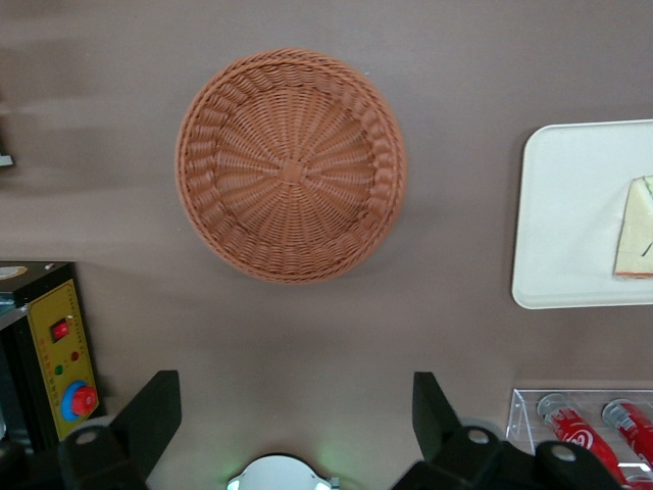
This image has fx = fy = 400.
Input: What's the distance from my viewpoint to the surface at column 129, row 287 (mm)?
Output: ~617 millimetres.
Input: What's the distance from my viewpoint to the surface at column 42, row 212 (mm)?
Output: ~585 millimetres.
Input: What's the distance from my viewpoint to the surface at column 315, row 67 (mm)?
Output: ~459 millimetres.
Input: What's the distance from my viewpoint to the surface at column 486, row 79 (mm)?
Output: ~510 millimetres.
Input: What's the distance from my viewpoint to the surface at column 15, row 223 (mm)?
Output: ~591 millimetres.
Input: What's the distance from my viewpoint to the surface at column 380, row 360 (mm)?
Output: ~641 millimetres.
